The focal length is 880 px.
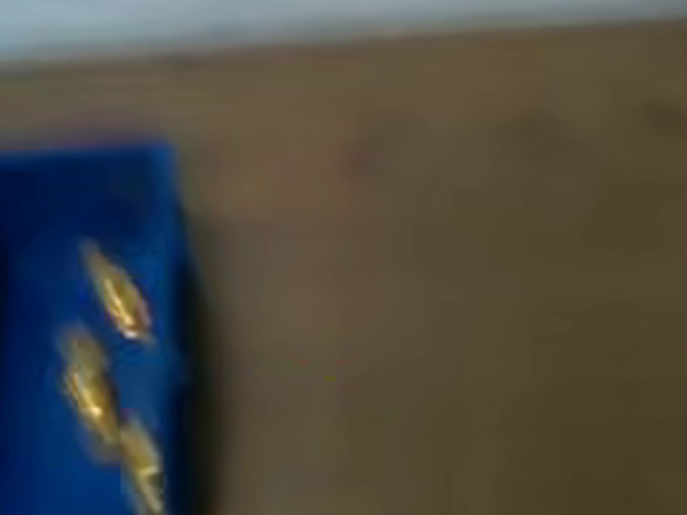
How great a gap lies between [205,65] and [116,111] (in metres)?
0.055

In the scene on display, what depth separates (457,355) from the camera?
398 millimetres

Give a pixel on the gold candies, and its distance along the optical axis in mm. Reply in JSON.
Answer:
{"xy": [97, 387], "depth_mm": 384}

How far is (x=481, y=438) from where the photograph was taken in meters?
0.377

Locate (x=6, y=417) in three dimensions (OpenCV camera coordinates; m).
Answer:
(-0.145, 0.069, 0.381)

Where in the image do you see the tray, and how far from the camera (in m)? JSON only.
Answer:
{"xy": [173, 360], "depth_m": 0.321}

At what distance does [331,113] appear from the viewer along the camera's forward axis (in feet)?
1.551

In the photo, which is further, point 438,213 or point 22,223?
point 438,213

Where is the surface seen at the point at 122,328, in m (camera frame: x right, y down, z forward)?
(-0.100, 0.033, 0.402)

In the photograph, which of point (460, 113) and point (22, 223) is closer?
point (22, 223)

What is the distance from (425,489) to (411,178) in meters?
0.162

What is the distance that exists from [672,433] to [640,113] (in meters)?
0.181

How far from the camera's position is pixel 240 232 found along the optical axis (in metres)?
0.435

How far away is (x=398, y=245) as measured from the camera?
16.94 inches

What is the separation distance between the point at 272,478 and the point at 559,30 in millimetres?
301

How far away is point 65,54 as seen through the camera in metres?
0.491

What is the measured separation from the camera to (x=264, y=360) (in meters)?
0.398

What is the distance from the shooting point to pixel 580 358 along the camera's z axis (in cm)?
39.6

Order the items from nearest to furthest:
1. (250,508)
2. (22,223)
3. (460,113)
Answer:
(250,508)
(22,223)
(460,113)
